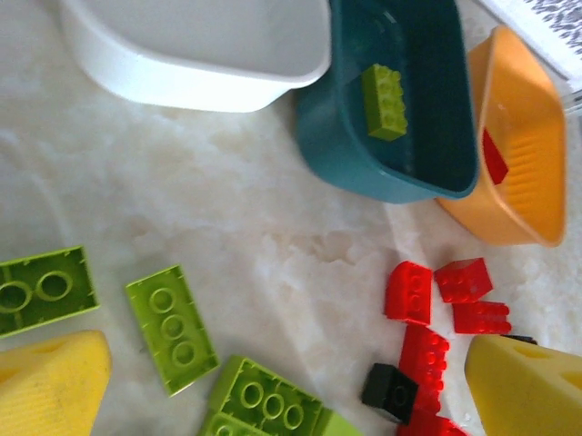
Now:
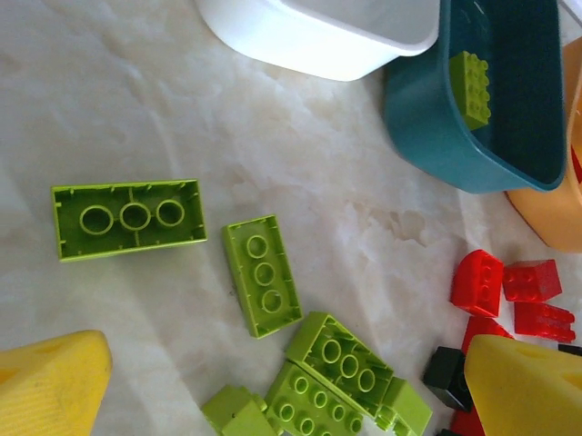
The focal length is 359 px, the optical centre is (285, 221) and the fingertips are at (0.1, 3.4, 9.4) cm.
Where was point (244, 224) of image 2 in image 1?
[145, 280]
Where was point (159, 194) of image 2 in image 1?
[40, 268]
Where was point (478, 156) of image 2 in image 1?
[386, 178]
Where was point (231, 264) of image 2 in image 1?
[137, 322]
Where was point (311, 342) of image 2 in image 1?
[228, 390]
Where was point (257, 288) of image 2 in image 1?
[167, 343]
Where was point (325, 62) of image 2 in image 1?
[219, 99]
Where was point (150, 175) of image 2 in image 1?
[34, 244]
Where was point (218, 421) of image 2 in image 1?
out of view
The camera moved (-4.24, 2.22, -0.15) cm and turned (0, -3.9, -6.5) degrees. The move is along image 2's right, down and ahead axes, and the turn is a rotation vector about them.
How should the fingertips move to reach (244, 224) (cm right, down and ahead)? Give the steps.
Match in image 1: (145, 280)
Lens distortion: small
Without the rotation = (145, 280) rotated by (0, 3.9, 6.5) degrees = (167, 264)
Shift in x = 167 - 244 = -77 px
Pixels from centre = 167 - 285 = -118 px
Depth = (focal length × move right - pixels from centre × move ahead) / shift = (359 × (-4.24) - (-118) × (-0.15)) / (-77) = (-1522.16 - 17.7) / (-77) = -1539.86 / (-77) = 20.0 cm
Right of the camera = (x - centre x) × depth / focal length = (244 - 285) × 20.0 / 359 = -2.3 cm
Down from the camera = (y - centre y) × depth / focal length = (224 - 221) × 20.0 / 359 = 0.2 cm
From the fingertips = (right, down, depth) - fingertips = (-2.3, 0.2, 20.0) - (0.1, 3.4, 9.4) = (-2.4, -3.2, 10.6) cm
Is that point where the fingertips would close? no
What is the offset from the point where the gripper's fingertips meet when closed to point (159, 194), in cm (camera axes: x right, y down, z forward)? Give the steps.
Match in image 1: (40, 268)
Lens distortion: small
Without the rotation = (40, 268) rotated by (0, 3.9, 6.5) degrees = (71, 241)
Shift in x = 71 - 159 = -88 px
Pixels from centre = 71 - 285 = -214 px
Depth = (focal length × move right - pixels from centre × move ahead) / shift = (359 × (-4.24) - (-214) × (-0.15)) / (-88) = (-1522.16 - 32.1) / (-88) = -1554.26 / (-88) = 17.7 cm
Right of the camera = (x - centre x) × depth / focal length = (159 - 285) × 17.7 / 359 = -6.2 cm
Down from the camera = (y - centre y) × depth / focal length = (194 - 221) × 17.7 / 359 = -1.3 cm
From the fingertips = (right, down, depth) - fingertips = (-6.2, -1.3, 17.7) - (0.1, 3.4, 9.4) = (-6.3, -4.7, 8.3) cm
Is that point where the fingertips would close? no
